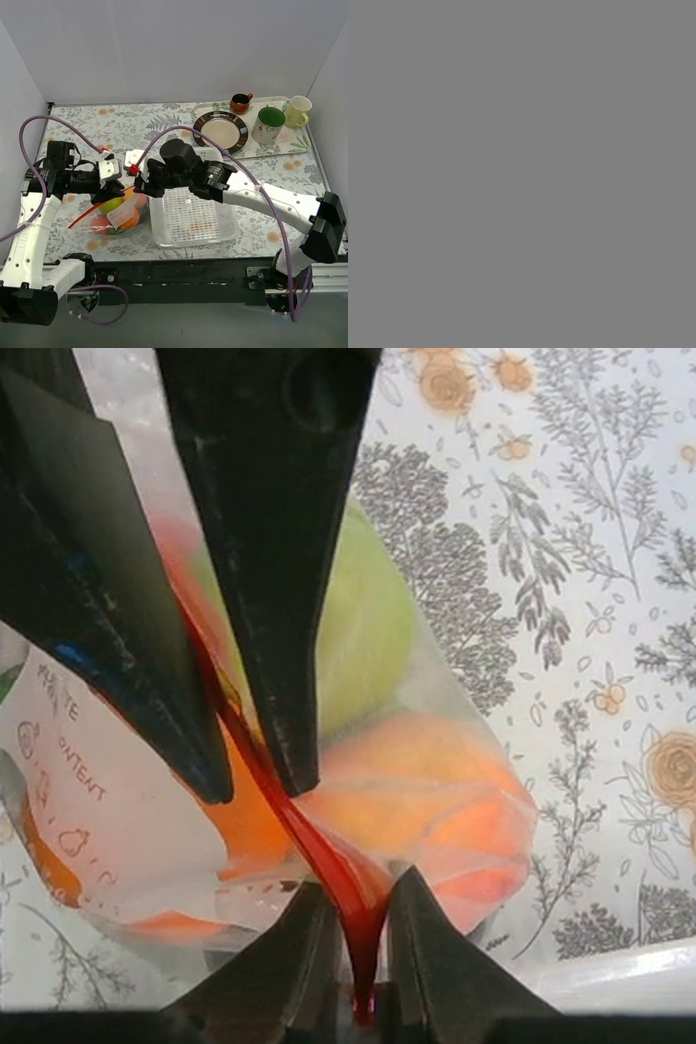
Q: Is the gripper lined up with the orange ball located at x=425, y=804 to within 0.9 cm? Answer in JSON.
A: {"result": false}
Q: What depth does the camera see the orange ball located at x=425, y=804 at in centimetres? Answer in JSON.
A: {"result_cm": 18.1}
